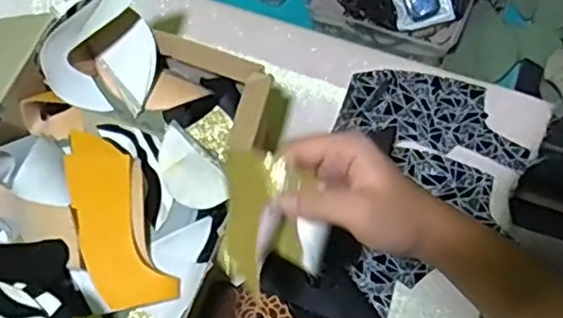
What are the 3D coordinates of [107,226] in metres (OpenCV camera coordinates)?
(-0.129, 0.051, 0.482)

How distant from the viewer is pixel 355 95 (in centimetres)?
63.9

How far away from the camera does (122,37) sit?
1.824 ft

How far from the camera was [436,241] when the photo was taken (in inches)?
14.60

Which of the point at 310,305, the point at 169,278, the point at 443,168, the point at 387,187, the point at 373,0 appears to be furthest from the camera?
the point at 373,0

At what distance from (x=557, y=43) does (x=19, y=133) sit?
637mm

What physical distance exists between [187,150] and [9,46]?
0.189 meters

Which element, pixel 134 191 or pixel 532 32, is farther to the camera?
pixel 532 32

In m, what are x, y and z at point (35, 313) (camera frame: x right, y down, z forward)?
(-0.156, 0.099, 0.414)

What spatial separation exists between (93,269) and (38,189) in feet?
0.257

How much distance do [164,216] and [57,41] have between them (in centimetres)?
16.3

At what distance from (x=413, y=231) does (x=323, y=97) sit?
296 mm

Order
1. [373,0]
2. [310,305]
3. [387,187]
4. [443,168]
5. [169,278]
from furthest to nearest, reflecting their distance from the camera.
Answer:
[373,0] > [443,168] > [310,305] > [169,278] > [387,187]

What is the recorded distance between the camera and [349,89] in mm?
643

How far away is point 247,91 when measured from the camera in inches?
21.18

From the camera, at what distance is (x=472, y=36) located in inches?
30.97

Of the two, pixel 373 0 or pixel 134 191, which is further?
pixel 373 0

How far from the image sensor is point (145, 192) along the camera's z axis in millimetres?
522

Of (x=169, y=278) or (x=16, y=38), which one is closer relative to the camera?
(x=169, y=278)

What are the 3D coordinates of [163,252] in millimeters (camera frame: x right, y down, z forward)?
(-93, 74, 514)

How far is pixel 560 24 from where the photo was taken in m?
0.822

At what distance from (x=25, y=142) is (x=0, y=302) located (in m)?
0.162

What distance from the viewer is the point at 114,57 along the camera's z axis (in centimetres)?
56.0
